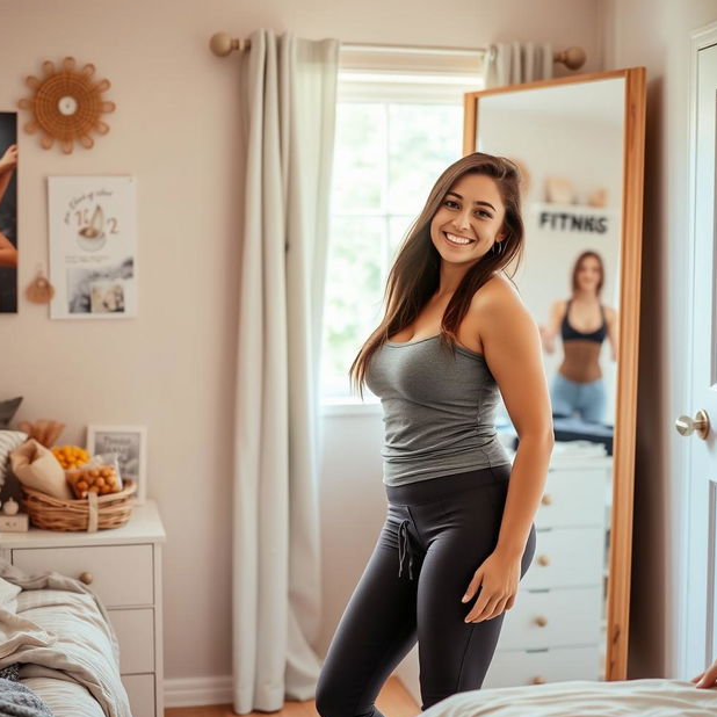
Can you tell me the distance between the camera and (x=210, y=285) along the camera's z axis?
3167mm

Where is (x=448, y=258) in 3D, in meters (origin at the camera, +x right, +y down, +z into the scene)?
(0.18, -0.20, 1.96)

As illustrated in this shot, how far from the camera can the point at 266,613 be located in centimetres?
314

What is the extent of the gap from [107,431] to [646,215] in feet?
5.88

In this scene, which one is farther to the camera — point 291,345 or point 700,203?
point 291,345

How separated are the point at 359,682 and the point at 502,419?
138 cm

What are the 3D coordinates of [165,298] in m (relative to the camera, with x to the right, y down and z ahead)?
(-0.61, -0.19, 3.15)

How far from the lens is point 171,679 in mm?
3225

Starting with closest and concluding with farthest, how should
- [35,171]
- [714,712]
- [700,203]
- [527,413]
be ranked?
[714,712] → [527,413] → [700,203] → [35,171]

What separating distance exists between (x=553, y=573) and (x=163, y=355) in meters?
1.41

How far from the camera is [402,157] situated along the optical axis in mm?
3406

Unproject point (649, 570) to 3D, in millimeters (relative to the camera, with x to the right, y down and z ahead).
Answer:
(878, 640, 2979)

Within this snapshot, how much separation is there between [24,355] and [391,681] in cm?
162

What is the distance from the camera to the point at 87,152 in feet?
10.1

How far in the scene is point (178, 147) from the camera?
10.2 feet

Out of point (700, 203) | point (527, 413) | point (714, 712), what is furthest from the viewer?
point (700, 203)

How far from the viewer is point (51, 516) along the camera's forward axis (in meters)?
2.73

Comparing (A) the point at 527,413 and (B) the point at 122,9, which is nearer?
(A) the point at 527,413

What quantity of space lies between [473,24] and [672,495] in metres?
1.63

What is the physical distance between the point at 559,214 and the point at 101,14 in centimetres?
154

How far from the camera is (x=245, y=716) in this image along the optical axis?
10.3ft

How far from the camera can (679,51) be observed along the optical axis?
275 centimetres

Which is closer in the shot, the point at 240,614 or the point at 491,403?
the point at 491,403
